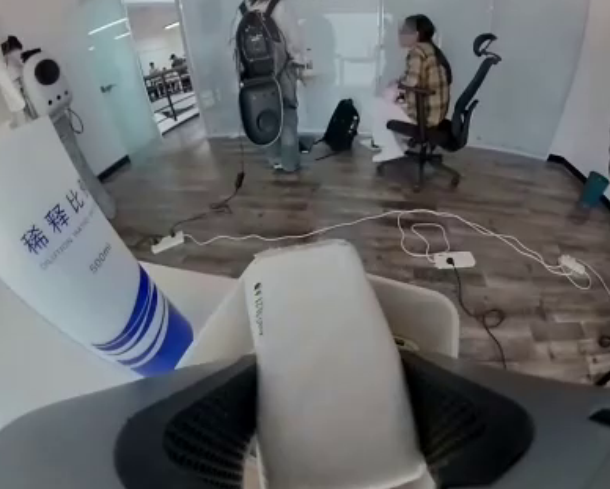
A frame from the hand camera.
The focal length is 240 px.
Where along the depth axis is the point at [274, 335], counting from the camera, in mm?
About 89 mm from the camera.

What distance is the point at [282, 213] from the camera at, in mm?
The camera is 1661 mm from the point at [282, 213].

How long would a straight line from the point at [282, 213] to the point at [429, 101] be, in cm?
It's about 127.2 cm.

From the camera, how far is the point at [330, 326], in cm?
8.5 cm, roughly.

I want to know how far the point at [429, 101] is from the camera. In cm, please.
Approximately 127.3 cm.

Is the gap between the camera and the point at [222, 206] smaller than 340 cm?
yes

